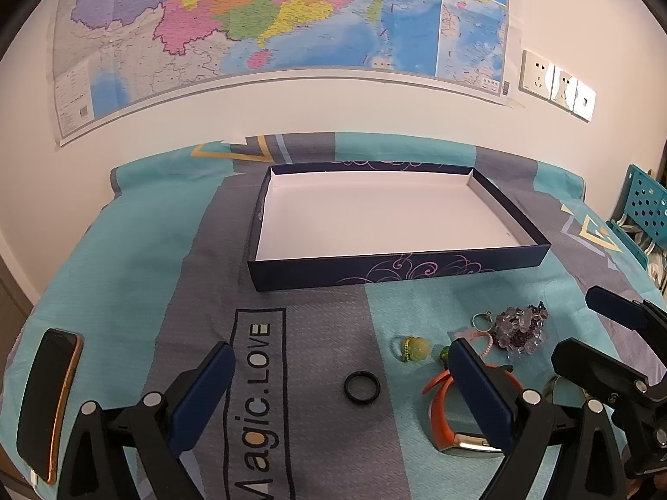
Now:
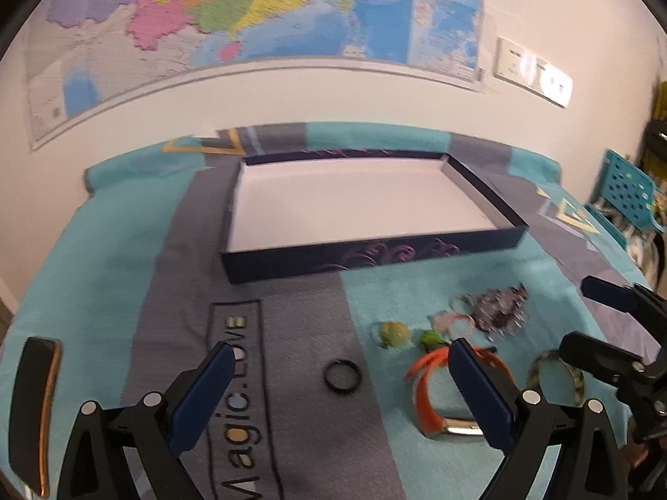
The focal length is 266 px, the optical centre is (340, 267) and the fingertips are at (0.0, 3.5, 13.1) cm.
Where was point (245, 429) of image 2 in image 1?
[263, 434]
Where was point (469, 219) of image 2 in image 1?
[493, 236]
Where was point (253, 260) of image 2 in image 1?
[279, 269]
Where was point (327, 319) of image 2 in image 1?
[351, 331]
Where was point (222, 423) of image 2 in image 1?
[241, 426]
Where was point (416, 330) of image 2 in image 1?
[436, 345]
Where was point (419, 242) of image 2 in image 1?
[443, 257]
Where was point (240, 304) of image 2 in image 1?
[265, 312]
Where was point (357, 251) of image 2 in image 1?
[381, 265]
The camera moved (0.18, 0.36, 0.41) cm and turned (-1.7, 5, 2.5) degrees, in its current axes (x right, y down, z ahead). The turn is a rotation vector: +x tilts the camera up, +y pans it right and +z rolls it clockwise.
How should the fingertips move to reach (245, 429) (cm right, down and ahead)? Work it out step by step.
Match in image 1: (263, 434)
Lens distortion: too large to triangulate
Depth by eye: about 12.0 cm
Right of the camera: about -5.3 cm
Down from the camera: about 9.0 cm
Offset = (right, down, depth) - fingertips = (-5.3, 9.0, 12.0) - (0.0, 3.5, 13.1) = (-5.3, 5.5, -1.1) cm
Between the fingers? no
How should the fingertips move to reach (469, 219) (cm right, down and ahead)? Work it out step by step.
Match in image 1: (493, 236)
Lens distortion: too large to triangulate
Depth by eye: about 27.9 cm
Right of the camera: about 14.9 cm
Down from the camera: about -5.6 cm
Offset = (right, down, depth) - fingertips = (14.9, -5.6, 27.9) - (0.0, 3.5, 13.1) = (14.9, -9.1, 14.8) cm
Between the fingers? no
